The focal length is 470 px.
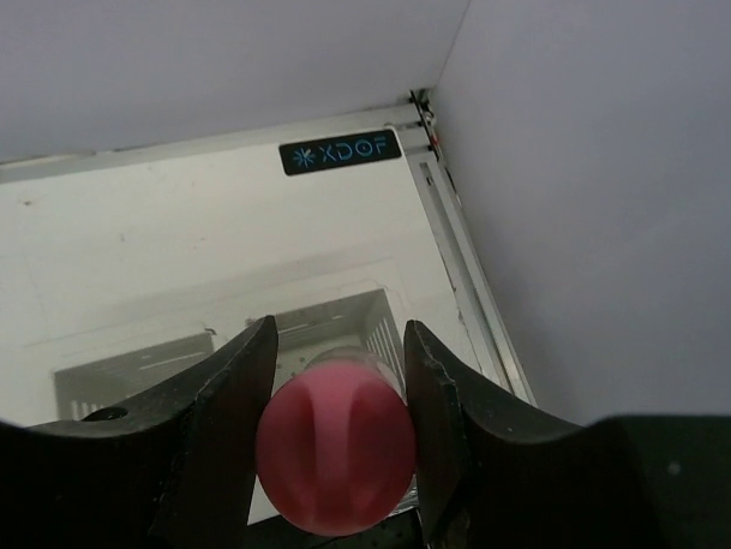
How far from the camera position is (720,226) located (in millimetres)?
235

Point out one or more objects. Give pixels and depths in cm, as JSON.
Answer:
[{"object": "pink-capped bottle", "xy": [336, 458], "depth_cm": 10.5}]

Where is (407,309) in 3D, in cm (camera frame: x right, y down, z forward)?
(2.3, 1.9, 25.4)

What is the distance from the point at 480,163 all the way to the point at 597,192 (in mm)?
142

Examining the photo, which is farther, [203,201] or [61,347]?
[203,201]

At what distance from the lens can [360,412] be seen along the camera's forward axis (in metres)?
0.110

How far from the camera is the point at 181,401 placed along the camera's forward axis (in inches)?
3.21

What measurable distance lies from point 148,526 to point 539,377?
396 millimetres

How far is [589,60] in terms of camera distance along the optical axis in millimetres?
289

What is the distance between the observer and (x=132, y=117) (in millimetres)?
402

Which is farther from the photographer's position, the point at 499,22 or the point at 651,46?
the point at 499,22

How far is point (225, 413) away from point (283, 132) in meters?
0.401

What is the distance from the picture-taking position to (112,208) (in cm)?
38.3

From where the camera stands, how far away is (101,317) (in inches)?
13.85

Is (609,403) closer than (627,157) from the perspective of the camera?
No

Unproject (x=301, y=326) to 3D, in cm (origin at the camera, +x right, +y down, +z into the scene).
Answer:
(-3.7, 3.0, 27.6)

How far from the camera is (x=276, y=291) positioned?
0.805 feet

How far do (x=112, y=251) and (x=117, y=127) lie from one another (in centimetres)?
11.7
